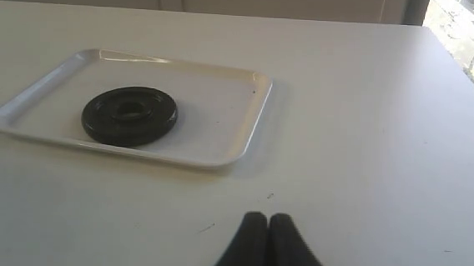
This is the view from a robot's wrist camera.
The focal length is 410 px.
Question: What's the distance from my viewpoint to the tray at pixel (221, 100)? Tell me briefly.
Answer: In this image, the depth of the tray at pixel (221, 100) is roughly 0.461 metres.

Question: In this picture, the tray at pixel (221, 100) is left of the gripper or right? Tell me briefly.
Answer: Relative to the gripper, the tray at pixel (221, 100) is on the left.

